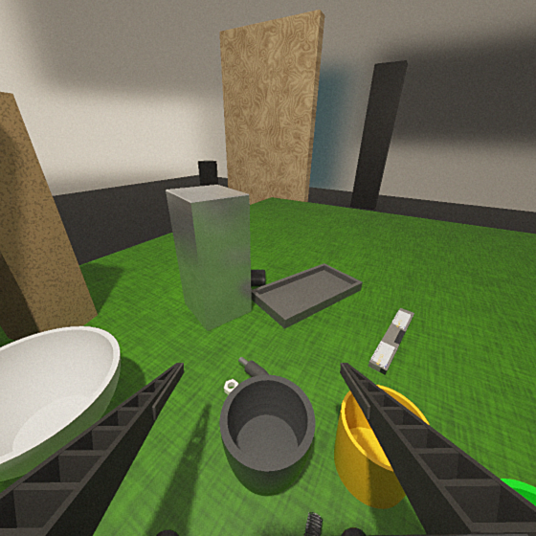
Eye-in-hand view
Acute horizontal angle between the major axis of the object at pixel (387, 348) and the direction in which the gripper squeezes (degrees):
50
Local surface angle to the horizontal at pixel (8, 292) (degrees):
90
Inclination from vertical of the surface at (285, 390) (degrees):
3
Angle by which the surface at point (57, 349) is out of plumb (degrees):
21
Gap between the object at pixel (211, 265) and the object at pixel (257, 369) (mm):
54
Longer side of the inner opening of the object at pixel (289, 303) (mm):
122
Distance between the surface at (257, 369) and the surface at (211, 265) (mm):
98
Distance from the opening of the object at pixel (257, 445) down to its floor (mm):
32
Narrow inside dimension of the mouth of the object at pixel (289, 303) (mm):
57
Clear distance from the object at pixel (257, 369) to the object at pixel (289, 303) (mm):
57
